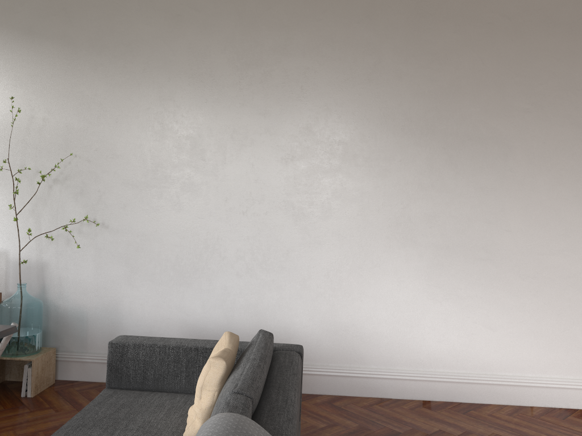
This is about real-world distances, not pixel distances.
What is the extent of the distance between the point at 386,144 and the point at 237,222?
1.40m

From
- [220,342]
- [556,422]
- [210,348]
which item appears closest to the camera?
[220,342]

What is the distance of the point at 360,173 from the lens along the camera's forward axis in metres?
4.18

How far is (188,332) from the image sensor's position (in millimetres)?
4274

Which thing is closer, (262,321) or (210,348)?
(210,348)

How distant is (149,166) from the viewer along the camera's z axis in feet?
13.9

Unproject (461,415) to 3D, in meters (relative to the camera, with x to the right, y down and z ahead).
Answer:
(1.31, 1.44, 3.88)

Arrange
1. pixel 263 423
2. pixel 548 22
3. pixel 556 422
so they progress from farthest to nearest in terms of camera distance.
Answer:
1. pixel 548 22
2. pixel 556 422
3. pixel 263 423

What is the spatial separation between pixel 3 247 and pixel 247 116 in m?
2.37

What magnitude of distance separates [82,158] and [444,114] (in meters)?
3.05

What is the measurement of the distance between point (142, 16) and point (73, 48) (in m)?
0.65

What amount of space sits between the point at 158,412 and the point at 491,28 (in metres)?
3.78

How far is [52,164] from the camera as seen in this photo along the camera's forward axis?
428 centimetres

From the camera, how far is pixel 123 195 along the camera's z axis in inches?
168

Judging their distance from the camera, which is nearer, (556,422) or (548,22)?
(556,422)

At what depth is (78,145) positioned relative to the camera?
4.27 meters

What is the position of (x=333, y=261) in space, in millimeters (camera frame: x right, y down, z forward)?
(358, 271, 4206)

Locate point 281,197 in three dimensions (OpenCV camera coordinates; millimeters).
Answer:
(-83, -265, 4210)

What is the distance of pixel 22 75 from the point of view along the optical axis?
14.0ft

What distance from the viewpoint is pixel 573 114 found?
4091 mm

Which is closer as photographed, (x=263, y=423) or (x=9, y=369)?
(x=263, y=423)

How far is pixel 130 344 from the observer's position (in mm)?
3175

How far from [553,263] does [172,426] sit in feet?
10.6
